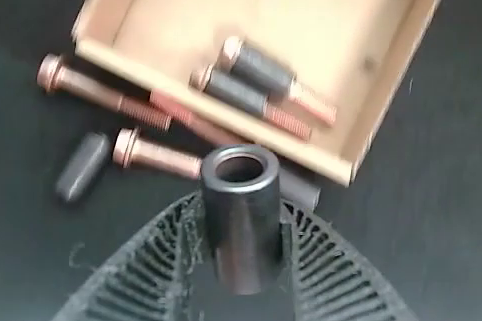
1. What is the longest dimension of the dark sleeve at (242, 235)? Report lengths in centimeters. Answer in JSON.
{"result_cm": 4.1}
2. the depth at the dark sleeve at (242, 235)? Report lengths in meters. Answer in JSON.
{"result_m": 0.112}
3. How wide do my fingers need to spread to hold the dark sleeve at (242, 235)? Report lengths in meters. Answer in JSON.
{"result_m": 0.019}
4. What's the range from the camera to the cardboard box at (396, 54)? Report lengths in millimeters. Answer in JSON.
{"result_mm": 268}
